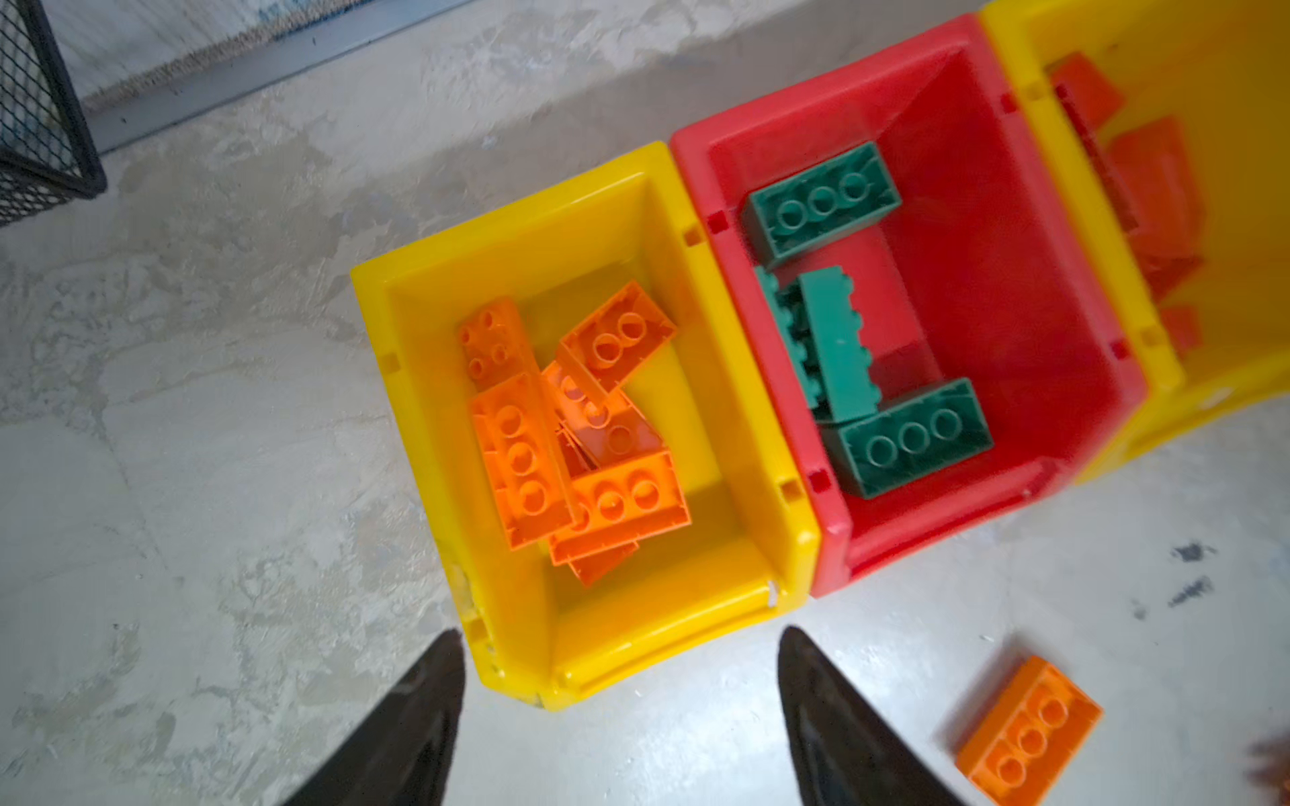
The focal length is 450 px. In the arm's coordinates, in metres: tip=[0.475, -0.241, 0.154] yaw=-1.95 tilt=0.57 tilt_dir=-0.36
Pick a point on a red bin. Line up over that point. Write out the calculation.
Red bin: at (1010, 279)
Spot straight below the gripper: (617, 539)
Offset right in the image ≈ 0.152 m
Offset up in the image ≈ 0.098 m
Image right, in the arm's axes = (cos(yaw), sin(yaw)) = (cos(-1.95), sin(-1.95)) = (-0.370, -0.929)
Image up, in the arm's axes = (-sin(yaw), cos(yaw)) = (0.929, -0.370)
Move = offset right * image right + offset up * image up = 0.152 * (-0.370, -0.929) + 0.098 * (0.929, -0.370) = (0.035, -0.177) m
Goal = tip + move = (0.475, -0.241) + (0.035, -0.177) = (0.510, -0.418) m
Distance to move = sqrt(0.035^2 + (-0.177)^2) = 0.180 m
Lined up to begin with (within 0.02 m)? 0.180 >= 0.02, so no
